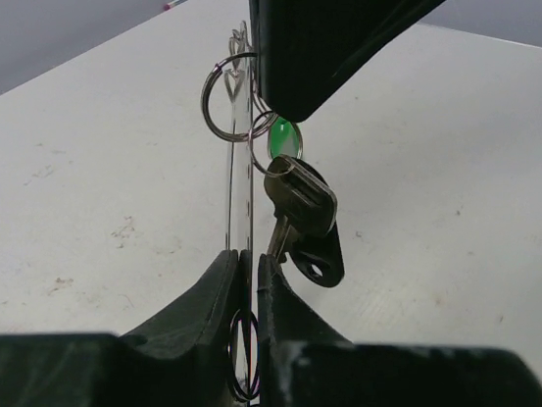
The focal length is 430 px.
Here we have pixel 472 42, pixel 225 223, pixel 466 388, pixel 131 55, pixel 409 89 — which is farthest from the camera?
pixel 131 55

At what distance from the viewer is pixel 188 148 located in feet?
1.50

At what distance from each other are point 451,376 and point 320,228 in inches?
3.94

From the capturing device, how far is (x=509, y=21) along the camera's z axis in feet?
2.04

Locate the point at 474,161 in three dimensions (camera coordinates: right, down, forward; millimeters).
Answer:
(197, -41, 412)

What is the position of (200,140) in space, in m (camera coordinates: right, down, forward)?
(-0.078, -0.069, 0.467)

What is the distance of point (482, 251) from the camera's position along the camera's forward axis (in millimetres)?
337

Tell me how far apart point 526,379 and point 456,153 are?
0.43 m

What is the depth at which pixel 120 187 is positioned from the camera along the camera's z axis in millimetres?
422

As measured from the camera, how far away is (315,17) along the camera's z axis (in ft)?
0.30

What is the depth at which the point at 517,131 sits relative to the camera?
0.44m

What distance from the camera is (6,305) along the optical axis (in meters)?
0.33

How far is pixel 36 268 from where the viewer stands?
0.36 m

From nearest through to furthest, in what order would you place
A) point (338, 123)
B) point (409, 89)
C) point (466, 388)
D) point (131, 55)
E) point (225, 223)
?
point (466, 388) < point (225, 223) < point (338, 123) < point (409, 89) < point (131, 55)

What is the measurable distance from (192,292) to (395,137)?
1.259ft

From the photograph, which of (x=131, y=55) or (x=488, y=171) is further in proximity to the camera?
(x=131, y=55)

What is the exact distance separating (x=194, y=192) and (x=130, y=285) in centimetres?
11.2

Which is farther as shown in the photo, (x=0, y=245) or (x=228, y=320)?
(x=0, y=245)

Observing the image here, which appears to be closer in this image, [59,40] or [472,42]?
[472,42]

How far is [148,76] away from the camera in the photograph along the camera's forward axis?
58.2 centimetres

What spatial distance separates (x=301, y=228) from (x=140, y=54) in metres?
0.58

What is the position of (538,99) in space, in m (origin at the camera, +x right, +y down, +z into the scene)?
(0.299, -0.116, 0.476)

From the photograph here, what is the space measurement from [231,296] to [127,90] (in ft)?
1.70
